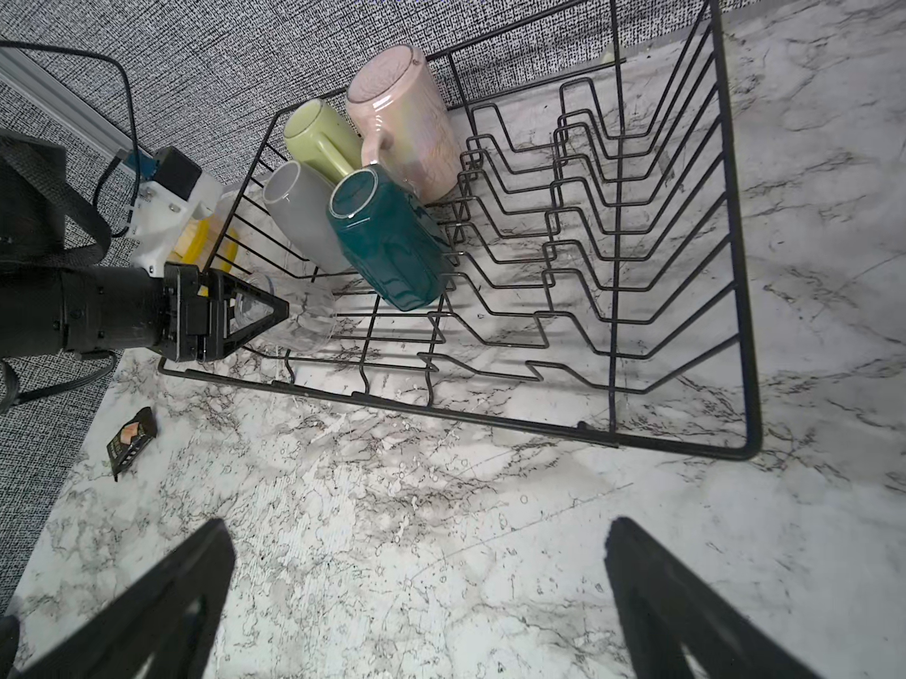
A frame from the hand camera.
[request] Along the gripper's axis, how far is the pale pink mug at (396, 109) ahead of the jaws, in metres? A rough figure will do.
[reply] 0.31 metres along the approach axis.
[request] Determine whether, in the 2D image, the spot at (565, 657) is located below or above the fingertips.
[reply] The spot at (565, 657) appears below the fingertips in the 2D image.
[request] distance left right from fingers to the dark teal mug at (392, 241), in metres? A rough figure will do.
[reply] 0.02 metres left, roughly.
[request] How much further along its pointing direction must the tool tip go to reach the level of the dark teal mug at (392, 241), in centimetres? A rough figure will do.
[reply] Estimated 23 centimetres.
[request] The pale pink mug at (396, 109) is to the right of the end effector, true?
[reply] No
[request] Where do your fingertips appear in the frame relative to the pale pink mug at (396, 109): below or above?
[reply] In the frame, the fingertips are below the pale pink mug at (396, 109).
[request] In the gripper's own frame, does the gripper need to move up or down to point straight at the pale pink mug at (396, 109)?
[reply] It's up in the gripper's frame.
